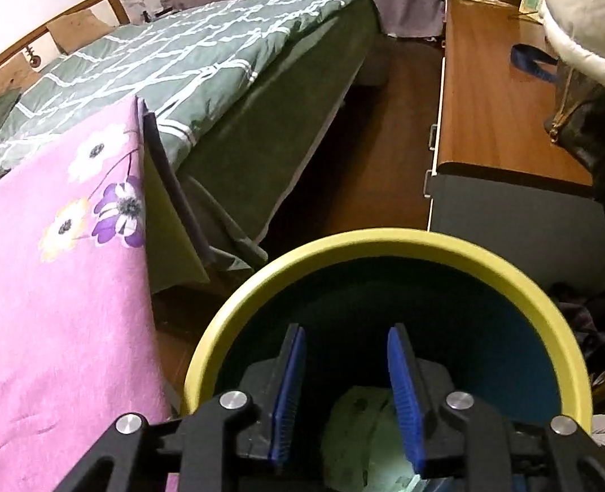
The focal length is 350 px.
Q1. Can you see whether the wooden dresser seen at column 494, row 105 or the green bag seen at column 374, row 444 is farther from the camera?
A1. The wooden dresser

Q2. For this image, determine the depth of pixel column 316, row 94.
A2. 109.0cm

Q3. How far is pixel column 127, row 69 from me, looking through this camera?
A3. 120.7cm

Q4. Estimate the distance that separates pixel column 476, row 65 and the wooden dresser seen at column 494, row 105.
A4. 20.1cm

